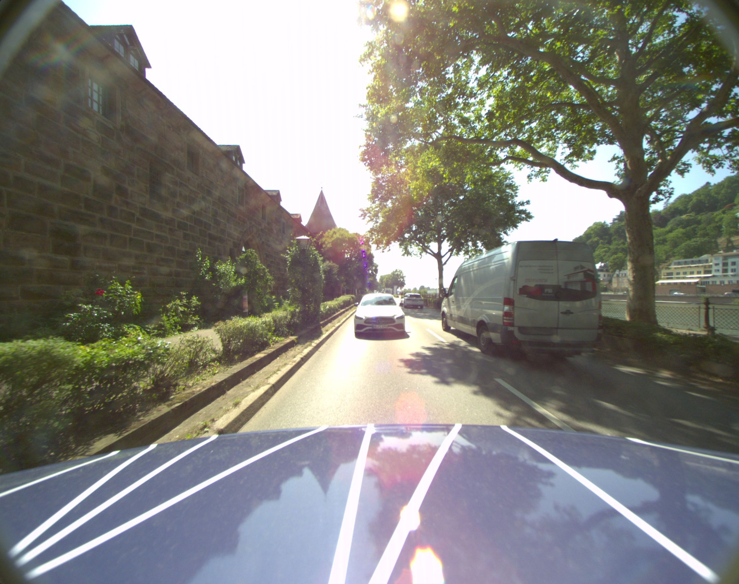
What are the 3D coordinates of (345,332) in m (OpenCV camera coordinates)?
(-1.01, 1.54, 10.55)

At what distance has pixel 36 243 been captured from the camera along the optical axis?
6.48 meters

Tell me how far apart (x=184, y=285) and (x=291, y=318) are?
23.7 ft

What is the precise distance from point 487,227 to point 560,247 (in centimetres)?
2335

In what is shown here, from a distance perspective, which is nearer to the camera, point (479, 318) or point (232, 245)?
point (479, 318)

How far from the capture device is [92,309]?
6.57m

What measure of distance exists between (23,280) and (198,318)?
4.34 meters

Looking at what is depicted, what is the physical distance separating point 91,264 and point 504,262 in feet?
37.6

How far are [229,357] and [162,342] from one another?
15.3 ft

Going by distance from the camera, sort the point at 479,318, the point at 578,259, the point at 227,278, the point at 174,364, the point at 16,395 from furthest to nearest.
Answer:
the point at 227,278
the point at 479,318
the point at 578,259
the point at 174,364
the point at 16,395

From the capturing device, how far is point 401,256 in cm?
4128

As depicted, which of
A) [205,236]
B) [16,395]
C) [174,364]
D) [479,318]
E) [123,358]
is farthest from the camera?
[205,236]

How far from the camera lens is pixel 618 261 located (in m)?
4.39

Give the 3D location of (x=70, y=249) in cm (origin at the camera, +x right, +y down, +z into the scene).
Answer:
(-828, -124, 716)

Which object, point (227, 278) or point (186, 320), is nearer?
point (186, 320)

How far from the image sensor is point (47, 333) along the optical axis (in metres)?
6.04

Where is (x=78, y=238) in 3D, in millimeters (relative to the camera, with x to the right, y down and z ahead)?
(-8338, -1603, 7392)

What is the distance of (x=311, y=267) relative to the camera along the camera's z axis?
9594 mm

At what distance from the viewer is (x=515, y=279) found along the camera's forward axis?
16.3 ft

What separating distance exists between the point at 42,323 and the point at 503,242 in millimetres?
30707

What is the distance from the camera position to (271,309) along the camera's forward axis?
17.8m

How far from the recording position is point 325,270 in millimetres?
29035

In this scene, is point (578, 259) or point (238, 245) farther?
point (238, 245)
